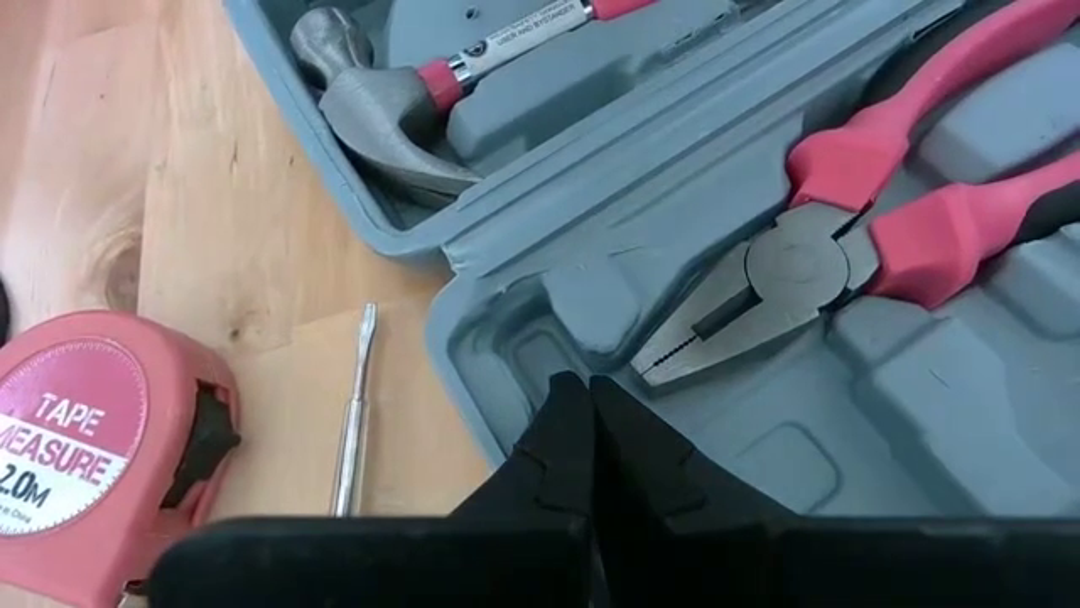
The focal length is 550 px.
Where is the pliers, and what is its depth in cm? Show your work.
Pixel: (815, 262)
Endpoints: (823, 130), (931, 308)
Apparent span = √((931 − 823)² + (308 − 130)²) = 208 px
Physical span ≈ 4.3 cm
Distance = focal length × physical span ÷ apparent span = 550 × 4.3 ÷ 208 = 11.4 cm
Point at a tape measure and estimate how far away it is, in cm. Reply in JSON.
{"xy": [118, 390], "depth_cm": 11.7}
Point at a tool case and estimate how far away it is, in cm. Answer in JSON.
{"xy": [901, 414], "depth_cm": 10.1}
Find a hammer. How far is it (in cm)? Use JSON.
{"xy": [383, 107], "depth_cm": 13.4}
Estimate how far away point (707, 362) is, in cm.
10.7
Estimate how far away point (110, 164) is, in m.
0.171
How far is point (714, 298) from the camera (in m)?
0.112
